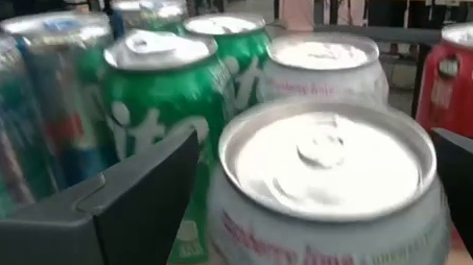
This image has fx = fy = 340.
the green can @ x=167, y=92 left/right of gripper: Left.
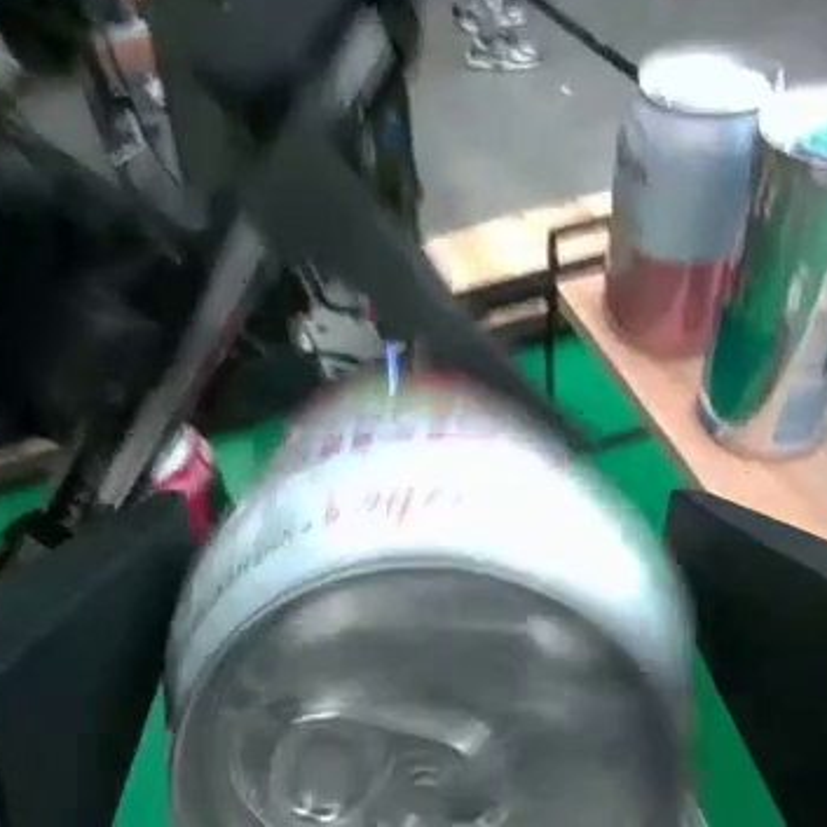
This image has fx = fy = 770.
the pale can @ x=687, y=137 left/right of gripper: Right.
